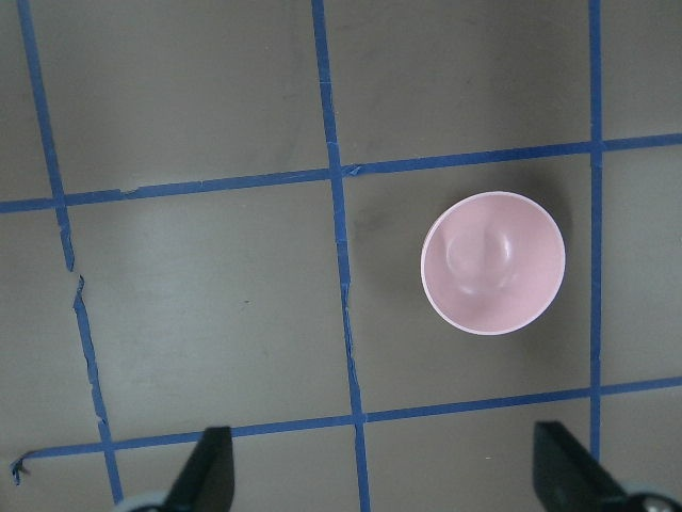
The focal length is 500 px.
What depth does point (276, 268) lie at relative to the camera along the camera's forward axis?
17.63 inches

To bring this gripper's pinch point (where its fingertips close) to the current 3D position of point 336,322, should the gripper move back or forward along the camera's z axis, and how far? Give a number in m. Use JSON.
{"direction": "forward", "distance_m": 0.300}

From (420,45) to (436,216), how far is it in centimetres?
14.6

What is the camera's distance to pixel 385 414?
0.479 metres

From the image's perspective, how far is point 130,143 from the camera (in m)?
0.422

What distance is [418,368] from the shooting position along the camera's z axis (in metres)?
0.473

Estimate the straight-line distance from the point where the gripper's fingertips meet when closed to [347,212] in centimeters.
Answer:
29.8

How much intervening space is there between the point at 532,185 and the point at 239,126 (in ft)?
0.867

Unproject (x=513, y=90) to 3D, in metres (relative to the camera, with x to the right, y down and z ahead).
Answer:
(0.148, -0.145, 0.428)

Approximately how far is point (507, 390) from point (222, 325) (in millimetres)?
281

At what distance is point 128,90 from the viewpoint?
1.359ft

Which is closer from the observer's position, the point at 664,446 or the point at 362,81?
the point at 362,81

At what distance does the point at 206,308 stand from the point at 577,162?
0.359 metres

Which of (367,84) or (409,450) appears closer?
(367,84)

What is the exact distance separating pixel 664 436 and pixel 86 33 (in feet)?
2.148

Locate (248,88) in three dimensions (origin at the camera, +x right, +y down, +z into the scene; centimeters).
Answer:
(-7.9, -14.3, 41.8)

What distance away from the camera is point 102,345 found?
1.487ft

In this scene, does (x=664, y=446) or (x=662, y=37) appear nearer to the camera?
(x=662, y=37)

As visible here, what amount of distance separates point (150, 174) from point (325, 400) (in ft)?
0.856

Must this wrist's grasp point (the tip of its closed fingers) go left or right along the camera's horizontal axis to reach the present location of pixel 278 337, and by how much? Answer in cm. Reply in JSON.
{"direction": "left", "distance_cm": 7.1}

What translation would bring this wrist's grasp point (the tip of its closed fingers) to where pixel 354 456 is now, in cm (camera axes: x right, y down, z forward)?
(0.0, 13.7, 32.6)

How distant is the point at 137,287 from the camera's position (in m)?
0.445

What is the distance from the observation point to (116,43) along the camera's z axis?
407 mm

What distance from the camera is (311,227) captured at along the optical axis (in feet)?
1.452

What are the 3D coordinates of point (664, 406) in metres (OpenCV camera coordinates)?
(0.321, 0.149, 0.491)
